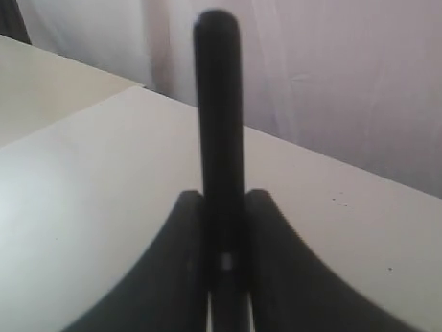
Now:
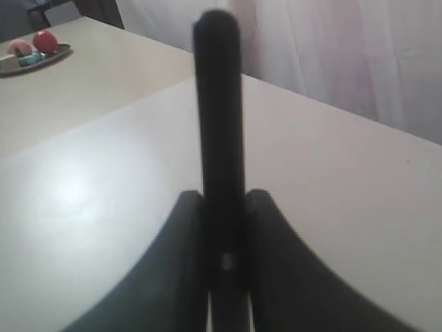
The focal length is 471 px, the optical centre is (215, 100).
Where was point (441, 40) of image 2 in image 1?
[322, 69]
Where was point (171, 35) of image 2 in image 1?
[84, 52]
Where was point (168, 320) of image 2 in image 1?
on the gripper
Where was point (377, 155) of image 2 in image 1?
[277, 165]
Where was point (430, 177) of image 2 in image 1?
[317, 180]
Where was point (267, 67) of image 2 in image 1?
[181, 86]
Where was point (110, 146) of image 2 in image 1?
[37, 168]
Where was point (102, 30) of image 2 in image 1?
[8, 45]
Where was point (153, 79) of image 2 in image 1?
[72, 98]
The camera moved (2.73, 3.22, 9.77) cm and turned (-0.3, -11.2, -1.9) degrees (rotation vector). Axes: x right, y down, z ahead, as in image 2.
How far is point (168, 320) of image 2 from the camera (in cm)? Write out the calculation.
Same point in image 1: it moves with the camera, so can't triangulate
Depth by eye ≈ 6.7 cm
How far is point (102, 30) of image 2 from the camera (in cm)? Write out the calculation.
Same point in image 1: (8, 45)
Lens distortion: small
With the camera's turn undone = (8, 45) rotated by (0.3, 11.2, 1.9) degrees = (112, 41)
Shift in y = 41 − 30 = 11 px
Pixels from centre = 41 − 100 = -59 px
Depth = (focal length × move down − pixels from centre × move ahead) / shift = (471 × 3.22 − (-59) × 9.77) / 11 = (1516.62 − (-576.43)) / 11 = 2093.05 / 11 = 190.3 cm
